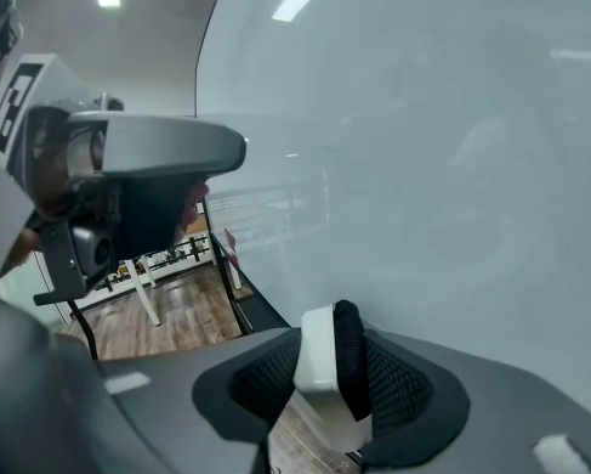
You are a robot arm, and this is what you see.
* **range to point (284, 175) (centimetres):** 19.0
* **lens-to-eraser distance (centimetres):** 9.7
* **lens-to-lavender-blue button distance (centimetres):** not found
